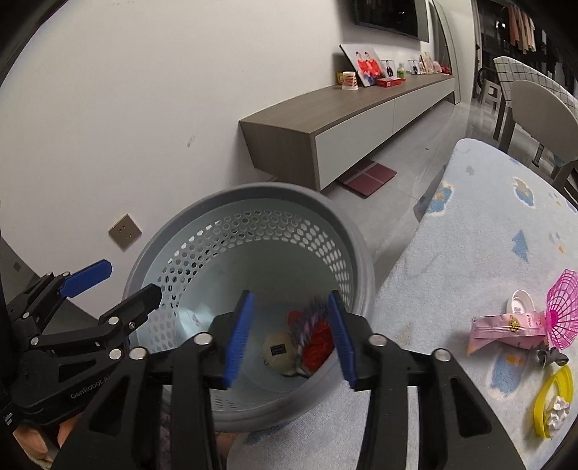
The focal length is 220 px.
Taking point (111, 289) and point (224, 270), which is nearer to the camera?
point (224, 270)

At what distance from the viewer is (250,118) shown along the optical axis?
654 mm

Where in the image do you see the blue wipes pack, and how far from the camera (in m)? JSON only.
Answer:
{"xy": [192, 318], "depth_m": 0.301}

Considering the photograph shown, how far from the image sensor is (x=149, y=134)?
18.79 inches

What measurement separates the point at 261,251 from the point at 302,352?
182 millimetres

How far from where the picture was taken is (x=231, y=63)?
0.51m

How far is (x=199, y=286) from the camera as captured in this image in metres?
0.32

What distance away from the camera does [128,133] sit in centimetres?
42.9

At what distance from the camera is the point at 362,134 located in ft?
2.18

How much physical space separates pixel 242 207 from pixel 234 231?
0.04 meters

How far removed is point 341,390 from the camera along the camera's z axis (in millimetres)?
133

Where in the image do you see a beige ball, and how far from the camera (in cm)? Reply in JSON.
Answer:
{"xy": [278, 349], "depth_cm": 34.5}

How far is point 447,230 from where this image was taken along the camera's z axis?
0.654 feet

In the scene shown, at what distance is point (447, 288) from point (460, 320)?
1.30 inches

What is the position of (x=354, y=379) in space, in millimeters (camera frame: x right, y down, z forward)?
(22, 45, 63)

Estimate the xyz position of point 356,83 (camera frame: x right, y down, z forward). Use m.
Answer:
(0.289, -0.707, 0.741)

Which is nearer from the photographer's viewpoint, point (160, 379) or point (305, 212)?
point (160, 379)

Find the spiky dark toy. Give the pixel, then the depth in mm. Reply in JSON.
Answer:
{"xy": [313, 318], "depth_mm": 338}

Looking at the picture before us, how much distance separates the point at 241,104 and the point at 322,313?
27.13 inches

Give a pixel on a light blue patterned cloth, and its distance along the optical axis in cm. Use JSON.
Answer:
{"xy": [470, 253], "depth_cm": 17.7}

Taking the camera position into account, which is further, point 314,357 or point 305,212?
point 314,357

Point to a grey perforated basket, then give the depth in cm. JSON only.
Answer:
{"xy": [253, 192], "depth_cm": 26.8}

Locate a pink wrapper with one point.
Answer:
(506, 327)
